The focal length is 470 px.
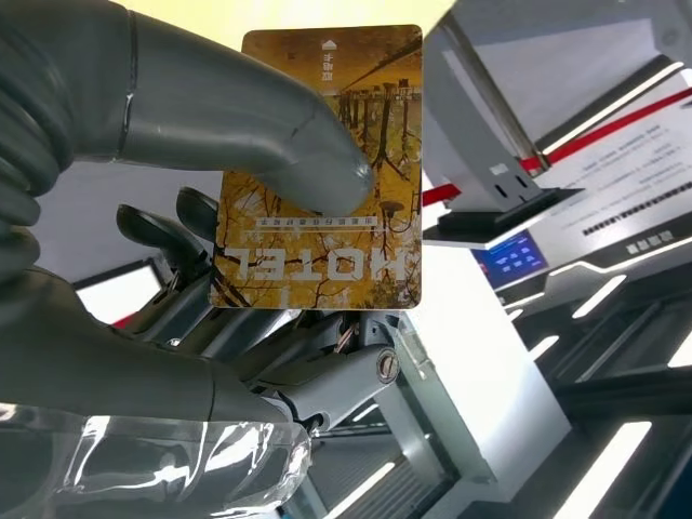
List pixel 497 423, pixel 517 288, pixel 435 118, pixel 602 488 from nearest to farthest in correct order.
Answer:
pixel 435 118 < pixel 602 488 < pixel 497 423 < pixel 517 288

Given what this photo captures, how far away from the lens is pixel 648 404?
3423mm

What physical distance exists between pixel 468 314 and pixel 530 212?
2.39 meters

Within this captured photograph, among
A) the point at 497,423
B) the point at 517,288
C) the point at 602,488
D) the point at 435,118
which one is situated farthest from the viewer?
the point at 517,288

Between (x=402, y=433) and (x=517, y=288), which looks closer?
(x=402, y=433)

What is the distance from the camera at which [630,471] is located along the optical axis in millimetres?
2688

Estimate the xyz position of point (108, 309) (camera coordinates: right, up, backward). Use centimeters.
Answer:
(-148.0, -31.5, -293.1)

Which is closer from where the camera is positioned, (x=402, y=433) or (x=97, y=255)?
(x=97, y=255)

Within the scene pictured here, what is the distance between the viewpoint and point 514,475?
328.6 cm

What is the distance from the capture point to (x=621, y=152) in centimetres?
590.0

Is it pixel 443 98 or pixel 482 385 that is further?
pixel 482 385

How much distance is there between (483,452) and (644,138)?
4736 millimetres

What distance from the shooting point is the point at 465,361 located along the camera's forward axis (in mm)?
3434

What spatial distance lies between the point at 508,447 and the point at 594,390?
3.560 ft

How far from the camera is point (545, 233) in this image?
21.231 ft

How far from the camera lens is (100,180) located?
2.07 meters

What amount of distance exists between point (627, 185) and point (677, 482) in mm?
4631

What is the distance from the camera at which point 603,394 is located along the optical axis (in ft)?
12.37

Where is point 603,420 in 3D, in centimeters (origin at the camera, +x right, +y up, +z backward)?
(207.9, -129.4, -365.4)

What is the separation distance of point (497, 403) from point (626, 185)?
405.8cm

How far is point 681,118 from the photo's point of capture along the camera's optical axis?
5.53m

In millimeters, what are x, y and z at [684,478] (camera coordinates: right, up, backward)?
(1720, -1111, -2278)

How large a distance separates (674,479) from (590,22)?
3.00 meters
